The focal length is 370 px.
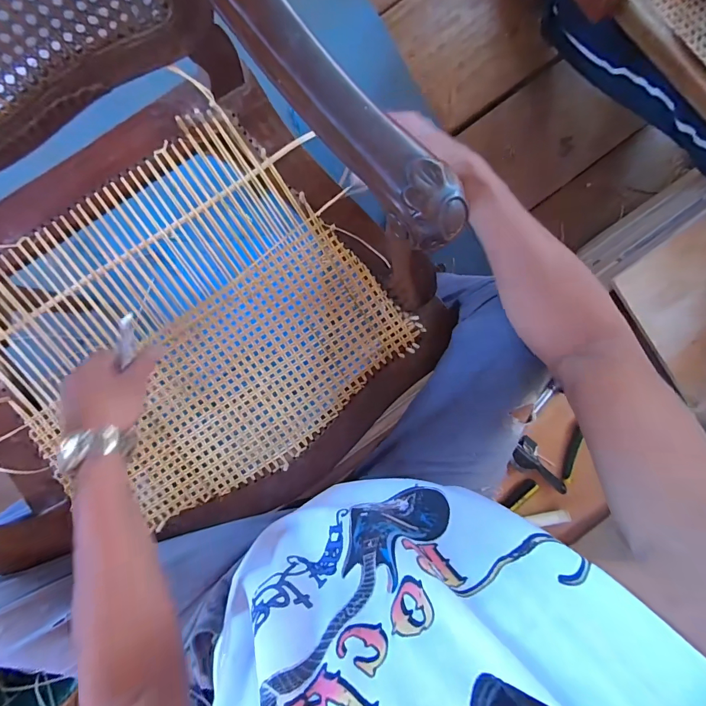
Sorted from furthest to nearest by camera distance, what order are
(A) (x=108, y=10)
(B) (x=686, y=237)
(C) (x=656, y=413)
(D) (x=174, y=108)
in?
1. (B) (x=686, y=237)
2. (D) (x=174, y=108)
3. (A) (x=108, y=10)
4. (C) (x=656, y=413)

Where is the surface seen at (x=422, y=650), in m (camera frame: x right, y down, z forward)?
(0.041, 0.175, 0.221)

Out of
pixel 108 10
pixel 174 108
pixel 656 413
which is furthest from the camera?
pixel 174 108

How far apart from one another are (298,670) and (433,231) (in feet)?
1.030

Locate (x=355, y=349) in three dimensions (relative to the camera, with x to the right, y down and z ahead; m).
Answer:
(0.003, -0.006, 0.536)

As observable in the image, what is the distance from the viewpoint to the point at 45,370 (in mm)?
496

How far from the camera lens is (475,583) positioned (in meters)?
0.252

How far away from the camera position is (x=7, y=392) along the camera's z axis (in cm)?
49.4

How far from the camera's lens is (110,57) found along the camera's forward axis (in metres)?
0.363

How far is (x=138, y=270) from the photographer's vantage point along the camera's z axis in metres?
0.493

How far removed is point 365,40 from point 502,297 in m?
0.734

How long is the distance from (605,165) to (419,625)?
114.2 cm

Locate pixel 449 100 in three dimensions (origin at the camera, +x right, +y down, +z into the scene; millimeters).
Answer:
(232, -605, 899)

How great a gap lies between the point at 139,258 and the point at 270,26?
33.6 cm

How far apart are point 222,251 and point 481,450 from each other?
1.394 feet

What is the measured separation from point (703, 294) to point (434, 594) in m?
0.809

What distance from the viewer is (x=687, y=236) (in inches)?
26.22

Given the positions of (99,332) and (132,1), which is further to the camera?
(99,332)

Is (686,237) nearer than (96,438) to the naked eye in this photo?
No

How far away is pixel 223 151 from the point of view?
488mm

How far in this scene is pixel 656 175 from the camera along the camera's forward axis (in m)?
1.040

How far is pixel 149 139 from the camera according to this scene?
48.0 centimetres

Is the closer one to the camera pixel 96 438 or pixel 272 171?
pixel 96 438
